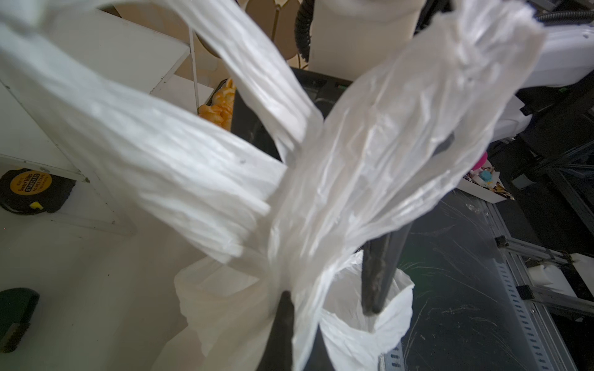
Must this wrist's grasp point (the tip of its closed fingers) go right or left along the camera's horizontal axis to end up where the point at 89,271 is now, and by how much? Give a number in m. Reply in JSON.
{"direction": "left", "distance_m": 0.301}

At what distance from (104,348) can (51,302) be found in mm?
92

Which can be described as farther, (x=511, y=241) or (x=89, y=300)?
(x=511, y=241)

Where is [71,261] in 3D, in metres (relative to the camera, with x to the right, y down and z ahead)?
(-0.327, 0.104, 0.300)

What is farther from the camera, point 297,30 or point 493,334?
point 493,334

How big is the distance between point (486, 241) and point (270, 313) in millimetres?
748

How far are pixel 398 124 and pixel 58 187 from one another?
47.6 centimetres

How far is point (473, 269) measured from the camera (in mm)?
520

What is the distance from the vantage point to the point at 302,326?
0.07 metres

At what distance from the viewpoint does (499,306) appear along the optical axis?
1.591ft

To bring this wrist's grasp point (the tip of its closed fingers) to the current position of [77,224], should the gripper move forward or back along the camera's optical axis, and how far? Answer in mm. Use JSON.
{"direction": "forward", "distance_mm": 231}

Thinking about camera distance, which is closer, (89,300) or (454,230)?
(89,300)

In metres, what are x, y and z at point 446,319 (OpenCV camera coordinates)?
(0.310, 0.260, 0.428)

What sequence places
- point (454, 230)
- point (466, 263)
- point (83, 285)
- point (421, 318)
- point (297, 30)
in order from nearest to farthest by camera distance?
point (297, 30) → point (83, 285) → point (421, 318) → point (466, 263) → point (454, 230)

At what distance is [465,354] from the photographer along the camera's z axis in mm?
401

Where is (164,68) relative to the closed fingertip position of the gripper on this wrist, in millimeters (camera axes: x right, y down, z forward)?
(-208, -224, 233)

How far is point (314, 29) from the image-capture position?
8.6 cm

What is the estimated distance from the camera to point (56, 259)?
29.6 centimetres

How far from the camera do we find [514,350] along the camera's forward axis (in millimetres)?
436

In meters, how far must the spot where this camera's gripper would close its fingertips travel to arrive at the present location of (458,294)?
0.56

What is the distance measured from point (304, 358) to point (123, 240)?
394 millimetres

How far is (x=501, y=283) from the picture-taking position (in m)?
0.52

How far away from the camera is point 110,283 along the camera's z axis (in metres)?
0.30

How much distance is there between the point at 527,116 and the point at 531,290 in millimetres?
471

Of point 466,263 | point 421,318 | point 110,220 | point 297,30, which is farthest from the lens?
point 466,263

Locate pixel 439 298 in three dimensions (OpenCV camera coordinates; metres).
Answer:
(0.309, 0.230, 0.448)

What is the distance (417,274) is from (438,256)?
93mm
